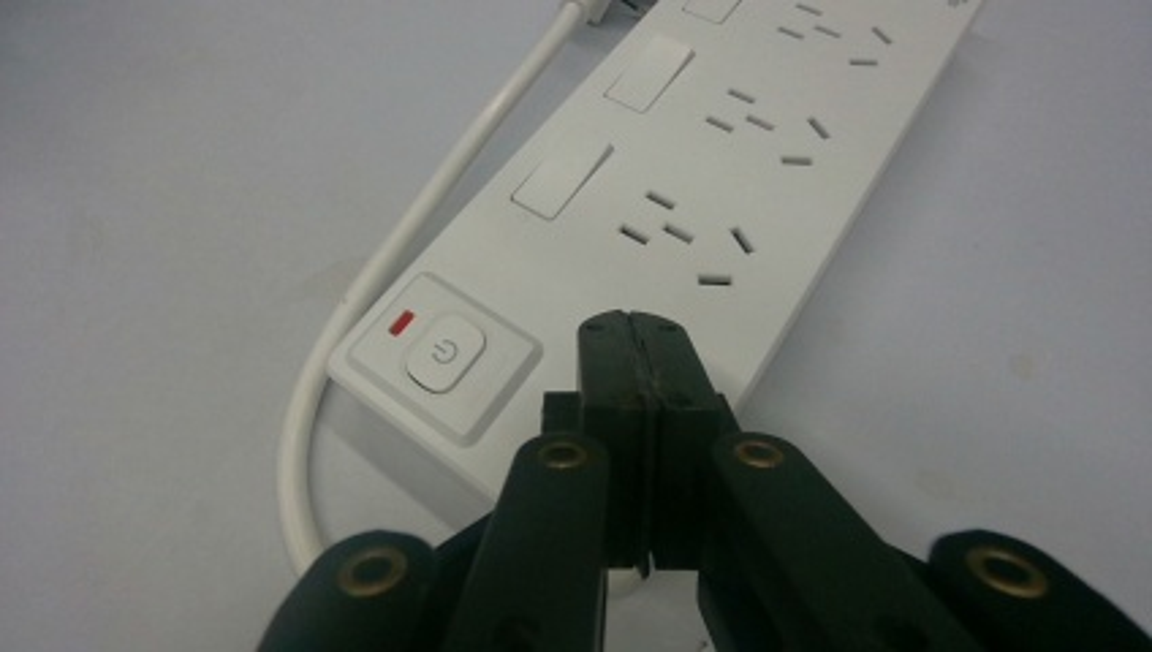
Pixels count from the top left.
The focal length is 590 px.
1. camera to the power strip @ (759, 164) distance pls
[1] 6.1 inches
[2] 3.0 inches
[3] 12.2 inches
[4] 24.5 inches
1
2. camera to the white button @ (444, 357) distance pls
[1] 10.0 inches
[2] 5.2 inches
2
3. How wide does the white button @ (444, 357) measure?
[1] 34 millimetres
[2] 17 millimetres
2
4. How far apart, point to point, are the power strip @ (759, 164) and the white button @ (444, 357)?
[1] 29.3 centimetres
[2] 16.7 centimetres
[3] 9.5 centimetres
3
